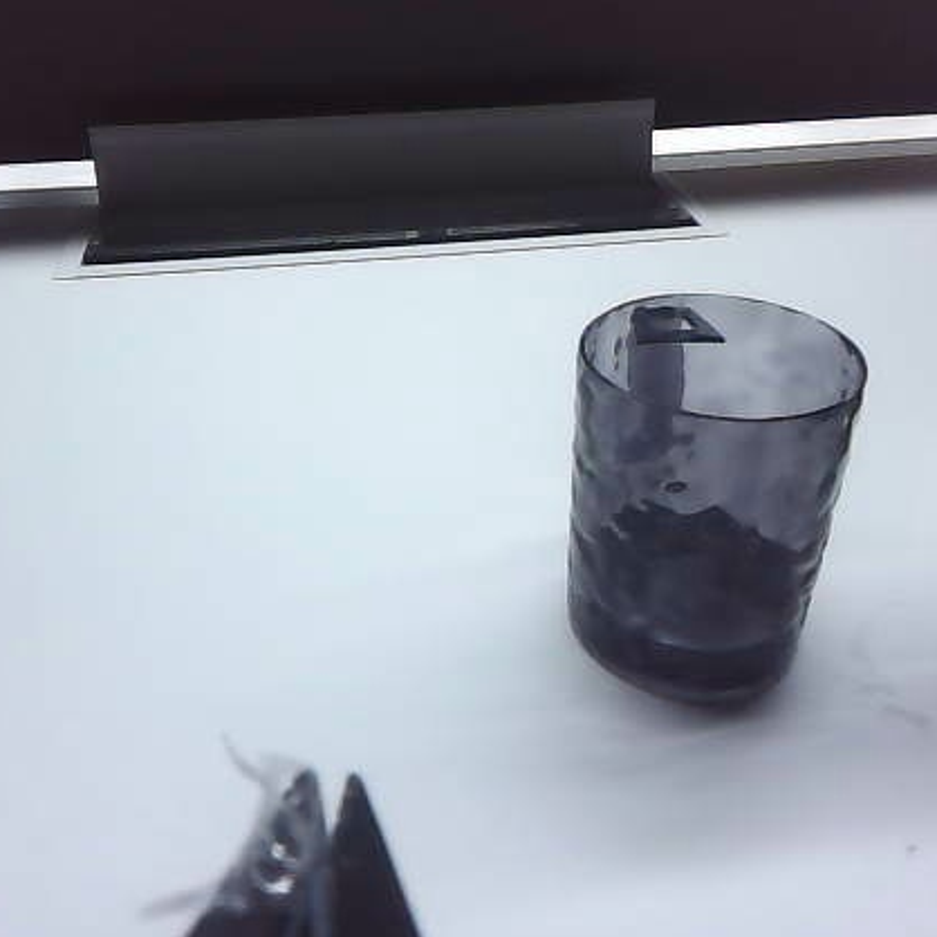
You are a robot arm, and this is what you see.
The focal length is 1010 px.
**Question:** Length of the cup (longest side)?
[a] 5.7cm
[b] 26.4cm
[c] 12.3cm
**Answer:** [c] 12.3cm

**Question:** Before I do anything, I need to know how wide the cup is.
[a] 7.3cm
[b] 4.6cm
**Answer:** [a] 7.3cm

